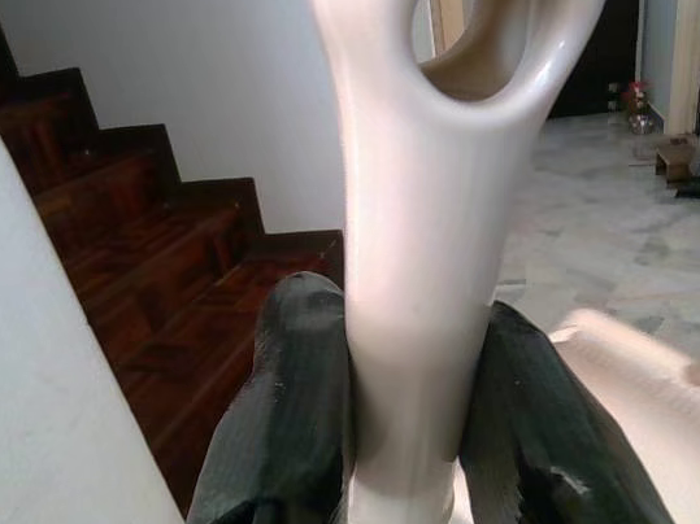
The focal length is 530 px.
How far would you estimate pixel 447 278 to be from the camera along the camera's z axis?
0.064 meters

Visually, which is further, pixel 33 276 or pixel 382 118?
pixel 33 276

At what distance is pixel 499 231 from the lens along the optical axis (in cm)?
6.4

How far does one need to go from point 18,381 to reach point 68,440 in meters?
0.063

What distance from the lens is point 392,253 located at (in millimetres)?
64

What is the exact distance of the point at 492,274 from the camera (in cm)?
6.8

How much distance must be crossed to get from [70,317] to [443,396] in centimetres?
39.3

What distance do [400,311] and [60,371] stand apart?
397mm

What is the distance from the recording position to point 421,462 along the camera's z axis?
84 millimetres

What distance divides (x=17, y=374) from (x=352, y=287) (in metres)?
0.374

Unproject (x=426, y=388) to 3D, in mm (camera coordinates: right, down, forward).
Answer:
(11, 18, 74)

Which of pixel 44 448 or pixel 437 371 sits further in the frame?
pixel 44 448

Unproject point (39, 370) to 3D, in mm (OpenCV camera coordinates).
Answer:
(-219, 77, 375)

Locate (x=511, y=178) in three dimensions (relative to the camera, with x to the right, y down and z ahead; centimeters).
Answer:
(1.9, -1.0, 6.1)

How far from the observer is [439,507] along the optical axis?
0.304 ft

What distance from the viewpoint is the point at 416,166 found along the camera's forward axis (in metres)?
0.059

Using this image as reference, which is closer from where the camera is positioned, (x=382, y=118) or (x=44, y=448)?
(x=382, y=118)

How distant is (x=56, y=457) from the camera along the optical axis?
385 millimetres

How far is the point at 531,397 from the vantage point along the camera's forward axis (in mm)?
64
